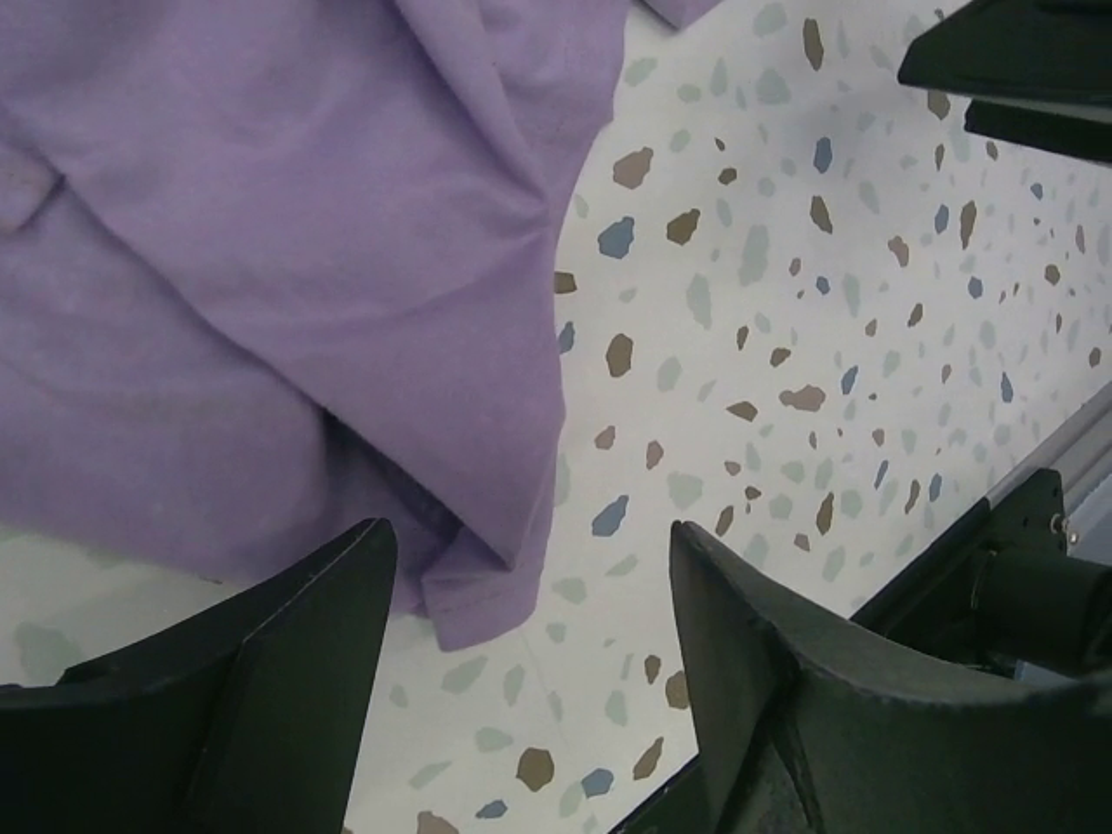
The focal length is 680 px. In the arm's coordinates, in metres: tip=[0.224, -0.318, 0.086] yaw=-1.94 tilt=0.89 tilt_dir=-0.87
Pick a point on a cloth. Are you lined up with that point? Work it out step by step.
Cloth: at (284, 209)
Where the gripper would land if it went straight down: (471, 507)
Gap right in the image ≈ -0.041 m
Gap up in the image ≈ 0.073 m
Image right, in the arm's axes = (cos(yaw), sin(yaw)) = (cos(-1.94), sin(-1.94)) = (-0.361, -0.933)
Image up, in the arm's axes = (-sin(yaw), cos(yaw)) = (0.933, -0.361)
Move = gap right · image right + gap up · image up = -0.041 · (-0.361, -0.933) + 0.073 · (0.933, -0.361) = (0.083, 0.012) m
Target = tip + move = (0.224, -0.318) + (0.083, 0.012) = (0.307, -0.306) m
Length of the move = √(0.083² + 0.012²) = 0.084 m
Lined up (within 0.02 m)? 0.084 ≥ 0.02, so no
